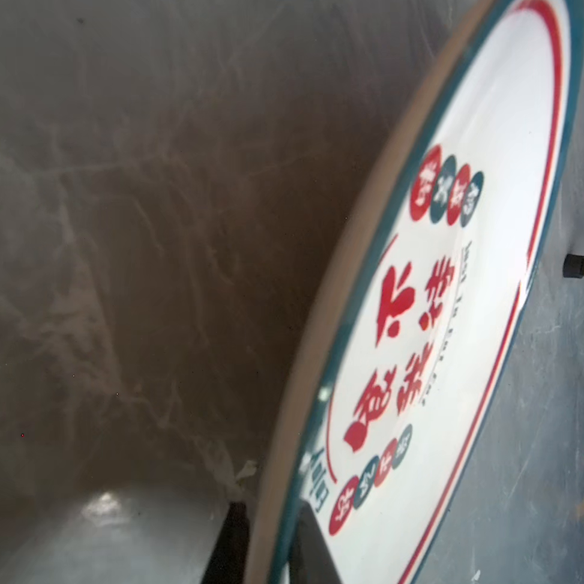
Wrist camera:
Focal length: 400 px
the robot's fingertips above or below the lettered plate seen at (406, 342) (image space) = below
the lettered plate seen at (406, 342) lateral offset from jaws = 1.8in to the right
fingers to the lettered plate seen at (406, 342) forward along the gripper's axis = 2.2in
